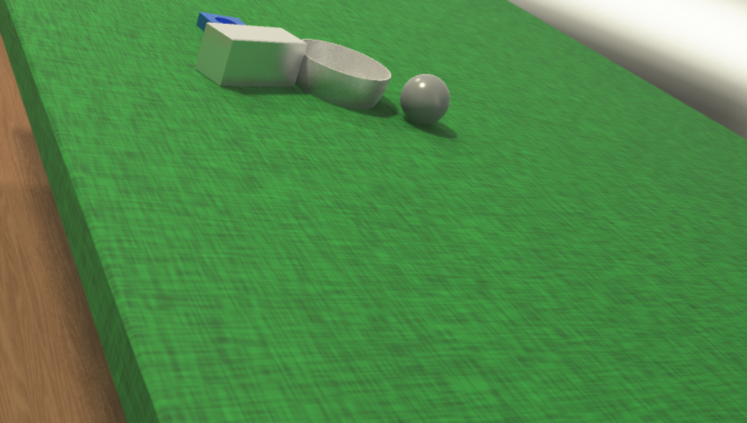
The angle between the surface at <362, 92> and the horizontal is 83 degrees.
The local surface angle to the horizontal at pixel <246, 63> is 90 degrees.
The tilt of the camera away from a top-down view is 67 degrees.
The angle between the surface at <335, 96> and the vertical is 16 degrees.
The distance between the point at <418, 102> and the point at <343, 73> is 69 millimetres.
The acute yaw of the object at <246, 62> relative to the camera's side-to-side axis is 48 degrees.
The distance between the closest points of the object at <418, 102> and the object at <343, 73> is 13 millimetres.
